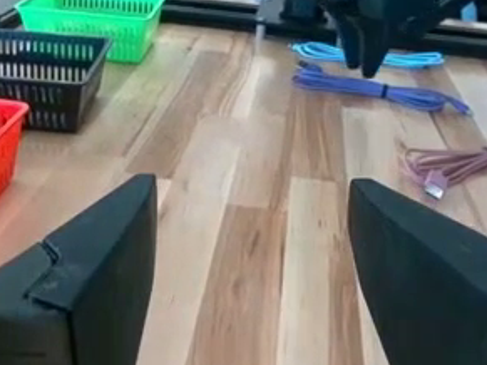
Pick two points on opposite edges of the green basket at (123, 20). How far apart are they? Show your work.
Actual span ≈ 15.0 cm
Edge pixels: (21, 16), (154, 29)
Apparent span = √((154 - 21)² + (29 - 16)²) = 134 px
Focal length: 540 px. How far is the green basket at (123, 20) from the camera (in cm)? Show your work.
Distance from the camera = focal length · actual span / apparent span = 540 · 15.0 / 134 = 60.4 cm
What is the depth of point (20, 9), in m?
0.605
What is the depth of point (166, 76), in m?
0.594
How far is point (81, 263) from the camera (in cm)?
6.9
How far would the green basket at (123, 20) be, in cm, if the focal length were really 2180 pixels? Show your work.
Distance from the camera = focal length · actual span / apparent span = 2180 · 15.0 / 134 = 244.0 cm
